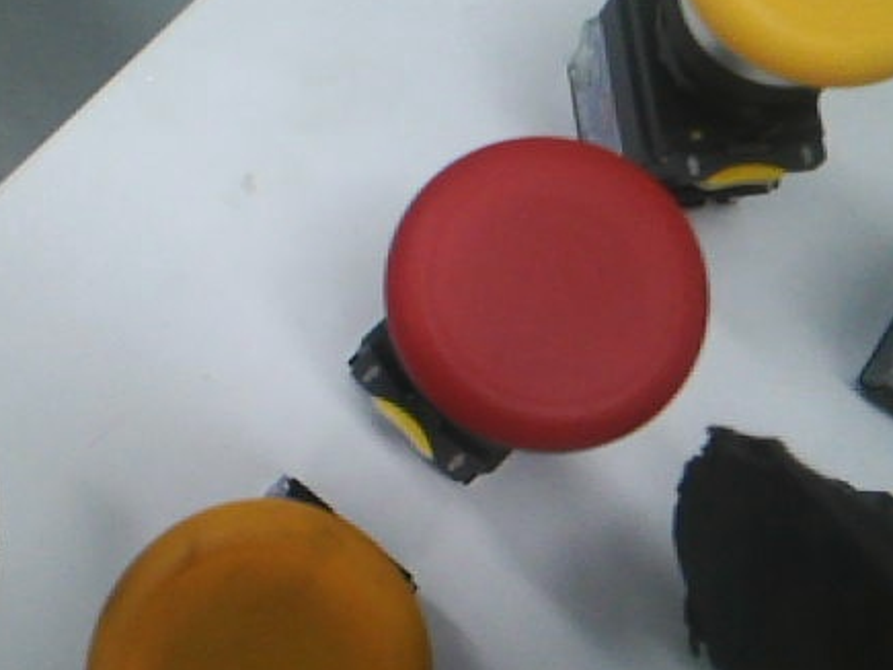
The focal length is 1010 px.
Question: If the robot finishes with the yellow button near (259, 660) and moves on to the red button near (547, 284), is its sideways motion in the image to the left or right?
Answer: right

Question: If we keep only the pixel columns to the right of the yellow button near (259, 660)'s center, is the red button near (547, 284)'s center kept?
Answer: yes

